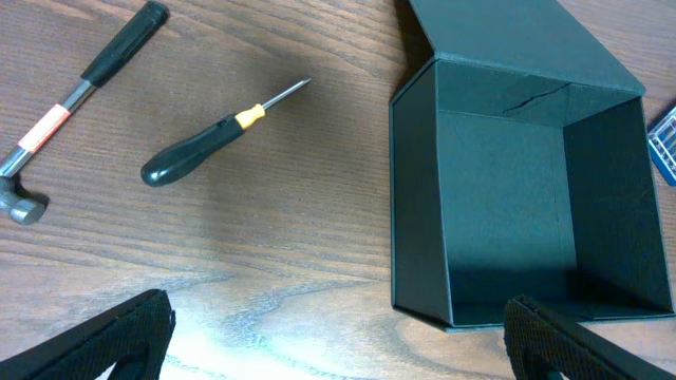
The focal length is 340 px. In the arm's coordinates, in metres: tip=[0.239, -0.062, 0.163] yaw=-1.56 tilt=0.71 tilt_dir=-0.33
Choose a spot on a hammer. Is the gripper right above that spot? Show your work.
Hammer: at (24, 209)
Spot straight below the gripper: (273, 280)
Gap right in the picture ≈ -0.161 m
Gap up in the picture ≈ 0.045 m
Picture right, in the arm's axes = (cos(yaw), sin(yaw)) = (cos(-1.56), sin(-1.56)) = (0.011, -1.000)
Picture up, in the arm's axes = (-sin(yaw), cos(yaw)) = (1.000, 0.011)
Move = gap right × picture right + gap up × picture up = -0.161 × (0.011, -1.000) + 0.045 × (1.000, 0.011) = (0.043, 0.161) m
New position = tip + move = (0.239, -0.062) + (0.043, 0.161) = (0.282, 0.099) m
Length of the move = √(0.043² + 0.161²) = 0.167 m
Lined up (within 0.02 m)? 0.167 ≥ 0.02, so no
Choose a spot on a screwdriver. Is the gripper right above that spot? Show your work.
Screwdriver: at (172, 164)
Spot straight below the gripper: (273, 280)
Gap right in the picture ≈ -0.076 m
Gap up in the picture ≈ 0.080 m
Picture right, in the arm's axes = (cos(yaw), sin(yaw)) = (cos(-1.56), sin(-1.56)) = (0.011, -1.000)
Picture up, in the arm's axes = (-sin(yaw), cos(yaw)) = (1.000, 0.011)
Move = gap right × picture right + gap up × picture up = -0.076 × (0.011, -1.000) + 0.080 × (1.000, 0.011) = (0.079, 0.077) m
New position = tip + move = (0.239, -0.062) + (0.079, 0.077) = (0.318, 0.015) m
Length of the move = √(0.079² + 0.077²) = 0.110 m
Lined up (within 0.02 m)? 0.110 ≥ 0.02, so no
